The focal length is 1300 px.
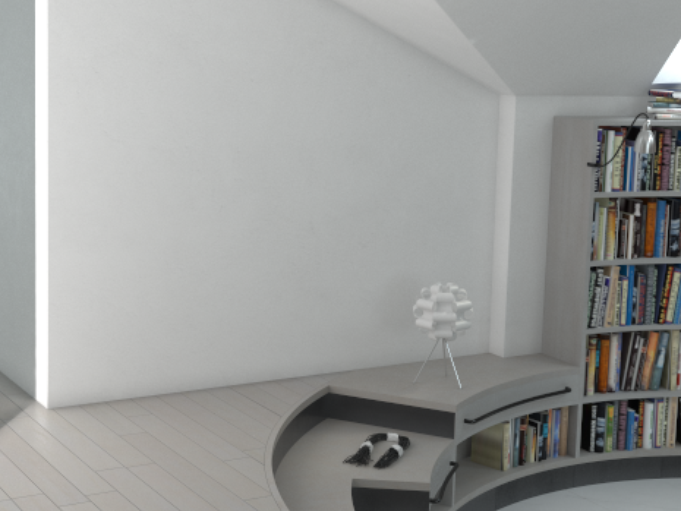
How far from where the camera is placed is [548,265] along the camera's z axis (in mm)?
7398

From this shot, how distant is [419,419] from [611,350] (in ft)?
4.77

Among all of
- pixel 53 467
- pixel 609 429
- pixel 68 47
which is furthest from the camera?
pixel 609 429

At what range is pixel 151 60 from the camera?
611 centimetres

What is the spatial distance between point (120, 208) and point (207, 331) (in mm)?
792

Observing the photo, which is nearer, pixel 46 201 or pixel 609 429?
pixel 46 201

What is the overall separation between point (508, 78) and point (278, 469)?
7.98 ft

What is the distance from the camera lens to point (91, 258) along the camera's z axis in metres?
6.12

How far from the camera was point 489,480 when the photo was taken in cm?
688

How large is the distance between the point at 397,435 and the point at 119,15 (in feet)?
7.92

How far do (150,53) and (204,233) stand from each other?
93cm

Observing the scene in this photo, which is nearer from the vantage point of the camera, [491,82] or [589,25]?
[589,25]

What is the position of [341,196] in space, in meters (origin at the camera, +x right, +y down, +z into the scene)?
(0.01, -0.31, 6.79)

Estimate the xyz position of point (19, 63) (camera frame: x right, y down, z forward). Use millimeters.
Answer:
(-1542, -922, 6189)

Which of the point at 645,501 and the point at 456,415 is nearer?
the point at 456,415

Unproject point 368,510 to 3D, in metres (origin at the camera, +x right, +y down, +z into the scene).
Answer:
(0.12, 1.14, 5.85)

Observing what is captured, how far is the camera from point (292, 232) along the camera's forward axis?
6666mm

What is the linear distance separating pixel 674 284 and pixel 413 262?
1.51 meters

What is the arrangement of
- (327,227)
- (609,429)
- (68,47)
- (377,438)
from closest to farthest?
(68,47)
(377,438)
(327,227)
(609,429)

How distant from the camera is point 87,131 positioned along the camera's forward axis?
6.00 meters

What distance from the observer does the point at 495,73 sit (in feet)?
22.3

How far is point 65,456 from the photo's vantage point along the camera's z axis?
5.48 metres

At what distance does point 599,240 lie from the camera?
7179mm
